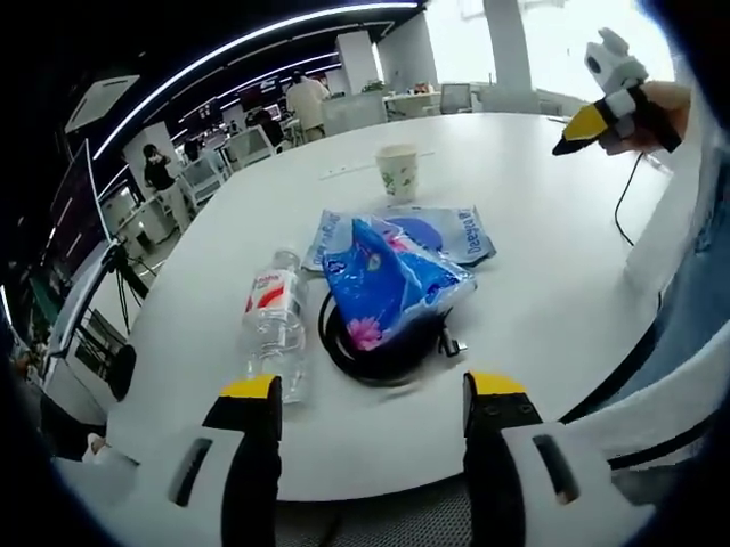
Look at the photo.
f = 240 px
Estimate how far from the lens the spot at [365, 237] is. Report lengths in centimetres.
approximately 23.4 cm
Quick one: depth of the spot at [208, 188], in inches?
approximately 88.2 in
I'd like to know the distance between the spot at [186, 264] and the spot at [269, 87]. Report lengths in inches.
approximately 133.8 in
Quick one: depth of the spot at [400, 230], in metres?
approximately 0.278 m
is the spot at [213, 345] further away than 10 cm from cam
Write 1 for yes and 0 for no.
1
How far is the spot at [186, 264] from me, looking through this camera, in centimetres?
approximately 40.5 cm
